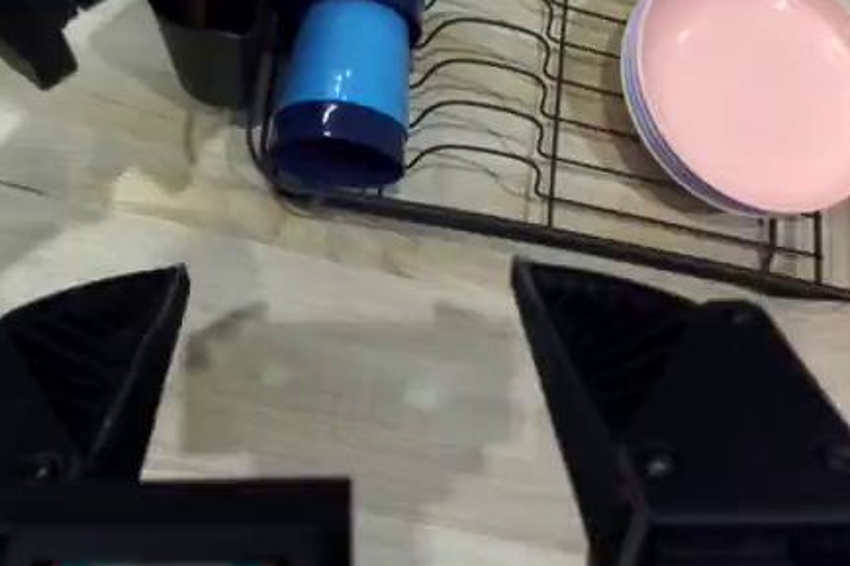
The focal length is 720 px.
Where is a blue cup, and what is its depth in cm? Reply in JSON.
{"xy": [341, 116], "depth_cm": 35.5}
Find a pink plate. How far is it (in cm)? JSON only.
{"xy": [764, 79], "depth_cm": 47.4}
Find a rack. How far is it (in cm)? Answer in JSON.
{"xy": [533, 171], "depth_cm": 47.0}
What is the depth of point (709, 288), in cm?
47.4
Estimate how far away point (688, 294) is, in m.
0.47
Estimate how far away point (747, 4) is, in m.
0.48
